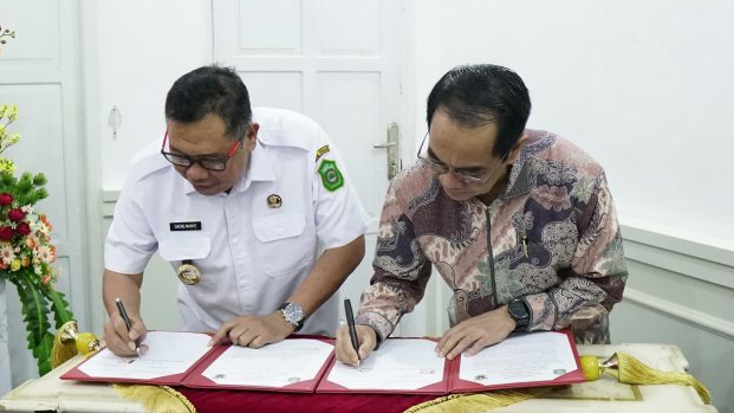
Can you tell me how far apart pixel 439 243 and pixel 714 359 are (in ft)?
3.49

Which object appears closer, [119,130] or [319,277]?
[319,277]

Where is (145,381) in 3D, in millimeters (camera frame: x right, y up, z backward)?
(-418, -331, -1715)

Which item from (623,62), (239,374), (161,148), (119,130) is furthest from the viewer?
(119,130)

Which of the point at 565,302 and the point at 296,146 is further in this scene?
the point at 296,146

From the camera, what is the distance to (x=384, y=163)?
13.4ft

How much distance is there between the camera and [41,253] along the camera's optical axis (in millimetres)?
3114

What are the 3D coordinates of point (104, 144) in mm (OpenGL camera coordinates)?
(-1049, 246, -3615)

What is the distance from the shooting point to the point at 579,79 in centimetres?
302

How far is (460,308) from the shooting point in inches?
77.0

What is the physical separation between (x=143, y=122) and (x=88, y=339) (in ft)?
5.96

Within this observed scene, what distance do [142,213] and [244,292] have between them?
1.02 ft

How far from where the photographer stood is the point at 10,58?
139 inches

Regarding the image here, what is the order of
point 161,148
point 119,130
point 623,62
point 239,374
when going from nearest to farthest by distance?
point 239,374 < point 161,148 < point 623,62 < point 119,130

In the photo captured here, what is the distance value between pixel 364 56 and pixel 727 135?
1900 millimetres

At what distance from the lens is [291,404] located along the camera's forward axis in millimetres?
1607

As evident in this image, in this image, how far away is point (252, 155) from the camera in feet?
7.02

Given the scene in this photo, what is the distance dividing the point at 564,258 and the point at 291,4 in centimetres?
232

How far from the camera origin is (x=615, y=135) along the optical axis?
2.89 m

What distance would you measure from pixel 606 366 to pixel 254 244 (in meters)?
0.88

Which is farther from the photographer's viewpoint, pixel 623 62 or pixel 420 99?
pixel 420 99

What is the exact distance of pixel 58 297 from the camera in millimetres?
3169

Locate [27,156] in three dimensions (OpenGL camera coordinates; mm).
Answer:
(-1350, 198, -3604)
